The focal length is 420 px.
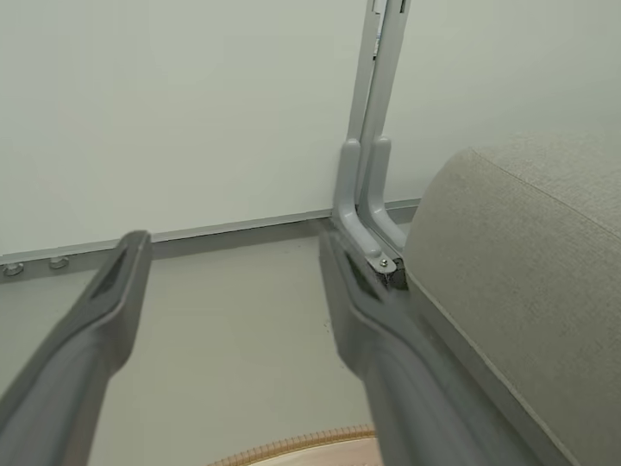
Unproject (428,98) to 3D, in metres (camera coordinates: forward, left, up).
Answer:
(0.871, -0.225, 0.262)

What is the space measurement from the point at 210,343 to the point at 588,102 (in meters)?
1.000

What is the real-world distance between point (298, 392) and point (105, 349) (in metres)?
0.603

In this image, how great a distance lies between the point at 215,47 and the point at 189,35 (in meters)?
0.045

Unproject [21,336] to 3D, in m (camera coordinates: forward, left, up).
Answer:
(0.629, 0.478, -0.176)

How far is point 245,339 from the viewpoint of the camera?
700mm

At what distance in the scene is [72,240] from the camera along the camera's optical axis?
0.711m

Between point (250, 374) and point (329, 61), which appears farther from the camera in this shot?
point (329, 61)

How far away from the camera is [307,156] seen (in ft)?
2.721

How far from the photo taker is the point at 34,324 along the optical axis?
653 millimetres

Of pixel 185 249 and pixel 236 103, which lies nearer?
pixel 236 103

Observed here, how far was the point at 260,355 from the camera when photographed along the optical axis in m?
0.678

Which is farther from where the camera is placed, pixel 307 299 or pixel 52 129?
pixel 307 299

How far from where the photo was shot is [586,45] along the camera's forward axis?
0.967m

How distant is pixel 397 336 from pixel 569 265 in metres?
0.467

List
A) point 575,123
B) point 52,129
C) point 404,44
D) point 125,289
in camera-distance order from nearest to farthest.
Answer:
point 125,289 < point 52,129 < point 404,44 < point 575,123

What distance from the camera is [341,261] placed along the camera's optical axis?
9.8 centimetres

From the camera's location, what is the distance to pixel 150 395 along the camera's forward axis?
1.931ft

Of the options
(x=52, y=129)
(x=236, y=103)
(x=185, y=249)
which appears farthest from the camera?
(x=185, y=249)

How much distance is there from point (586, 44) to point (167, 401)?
1068 millimetres

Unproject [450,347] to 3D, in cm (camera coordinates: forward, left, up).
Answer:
(66.2, -19.8, -16.5)

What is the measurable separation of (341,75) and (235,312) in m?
0.462

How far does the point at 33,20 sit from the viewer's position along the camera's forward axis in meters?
0.509
